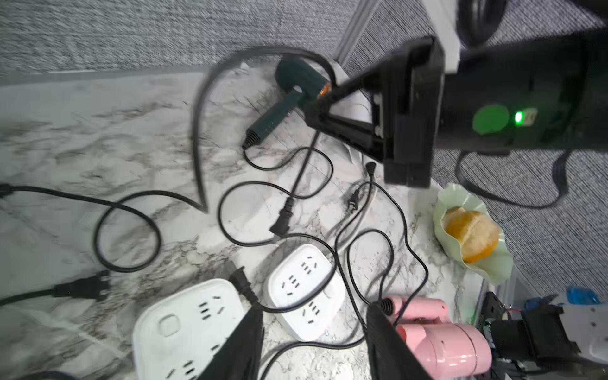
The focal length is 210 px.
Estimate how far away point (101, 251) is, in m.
0.227
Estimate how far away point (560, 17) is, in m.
0.409
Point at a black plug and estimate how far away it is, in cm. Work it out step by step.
Position in the image: (279, 228)
Opposite edges: (275, 235), (293, 205)
Apparent size = √((293 − 275)² + (235 − 205)²) = 35 px
Physical size ≈ 5.7 cm
Distance from the camera = focal length × physical size ÷ apparent size = 210 × 5.7 ÷ 35 = 34.2 cm
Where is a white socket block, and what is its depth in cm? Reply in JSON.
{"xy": [298, 276], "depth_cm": 28.2}
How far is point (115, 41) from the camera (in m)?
0.331
